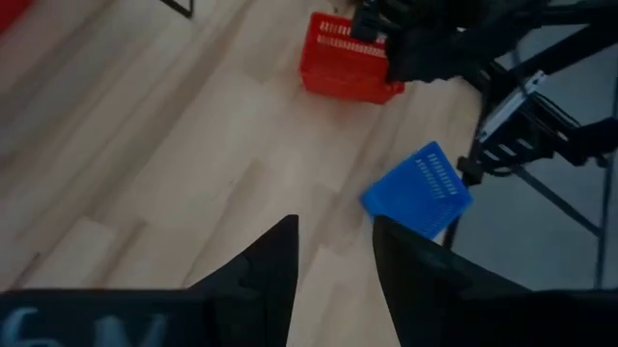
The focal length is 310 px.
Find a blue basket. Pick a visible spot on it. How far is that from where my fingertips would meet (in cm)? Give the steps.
Where the fingertips would meet: pixel (340, 231), depth: about 11.0 cm
Blue basket: pixel (419, 196), depth: about 52.9 cm
Ahead = object depth - fingertip depth = 52.9 - 11.0 = 41.9 cm
Right of the fingertips: about 17.4 cm
Down from the fingertips: about 1.4 cm
Straight-line distance = sqrt(ahead^2 + right^2 + down^2) = sqrt(41.9^2 + 17.4^2 + 1.4^2) = 45.4 cm
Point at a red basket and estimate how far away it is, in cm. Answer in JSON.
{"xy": [344, 63], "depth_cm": 49.5}
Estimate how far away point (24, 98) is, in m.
0.354
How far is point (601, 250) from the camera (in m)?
1.992
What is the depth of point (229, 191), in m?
0.418
